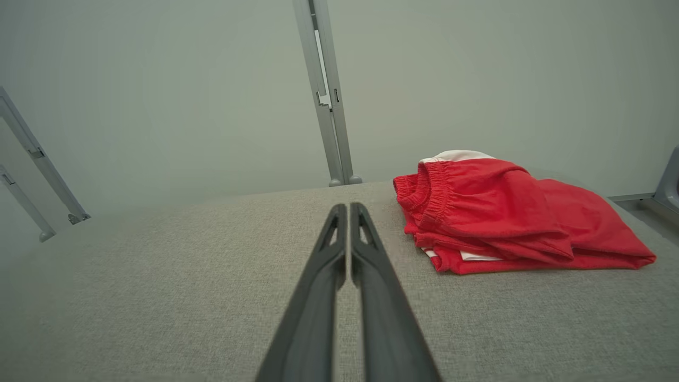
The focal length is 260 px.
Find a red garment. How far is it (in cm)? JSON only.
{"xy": [484, 211], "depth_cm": 26.4}
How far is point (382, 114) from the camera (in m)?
0.684
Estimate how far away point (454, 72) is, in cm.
62.3
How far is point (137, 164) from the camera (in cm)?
77.8
